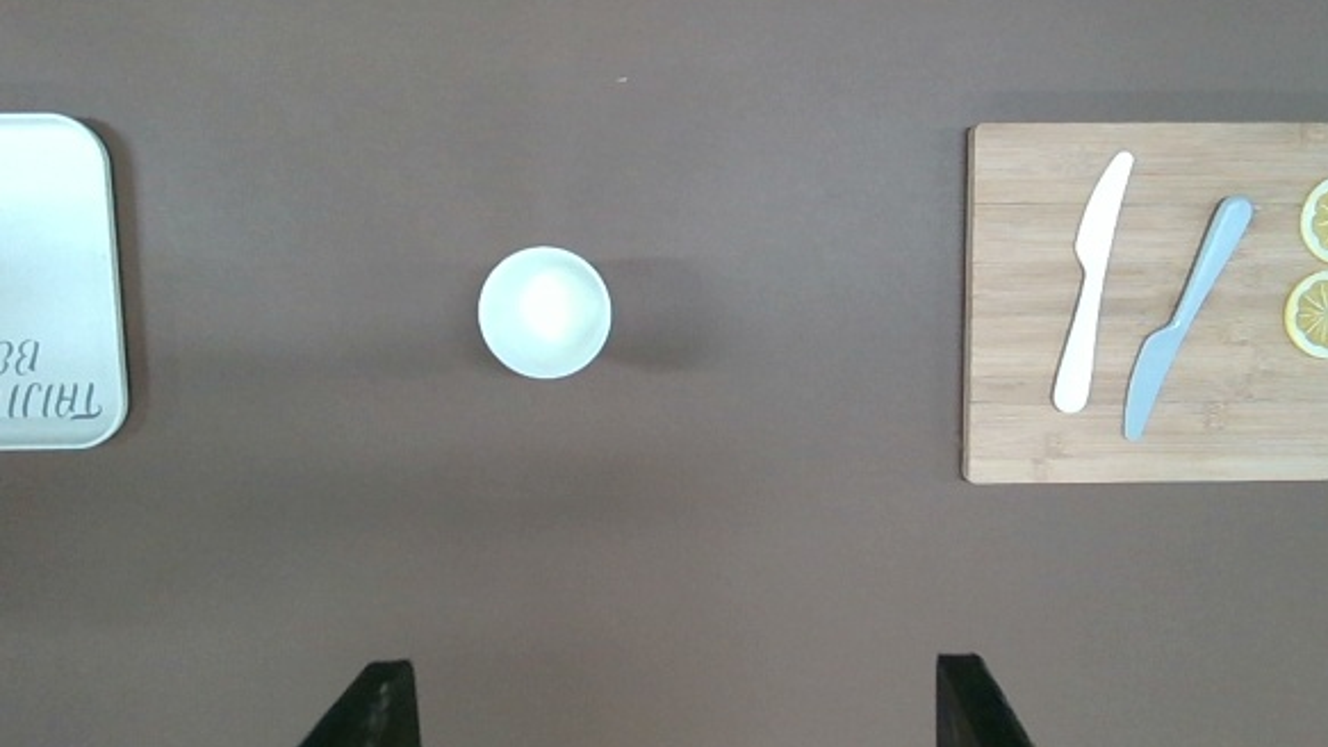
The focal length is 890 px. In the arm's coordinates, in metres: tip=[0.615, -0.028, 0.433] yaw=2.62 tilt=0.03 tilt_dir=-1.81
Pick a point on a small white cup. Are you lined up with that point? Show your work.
Small white cup: pixel (543, 313)
Going straight down, the gripper lands at: (718, 387)
Offset right in the picture ≈ -0.099 m
Offset up in the picture ≈ 0.055 m
Picture right, in the arm's axes = (cos(yaw), sin(yaw)) = (cos(2.62), sin(2.62)) = (-0.867, 0.498)
Picture up, in the arm's axes = (-sin(yaw), cos(yaw)) = (-0.498, -0.867)
Move = offset right · picture right + offset up · picture up = -0.099 · (-0.867, 0.498) + 0.055 · (-0.498, -0.867) = (0.058, -0.097) m
Goal = tip + move = (0.615, -0.028) + (0.058, -0.097) = (0.673, -0.125) m
Distance to move = √(0.058² + (-0.097)²) = 0.113 m
Lined up (within 0.02 m)? 0.113 ≥ 0.02, so no
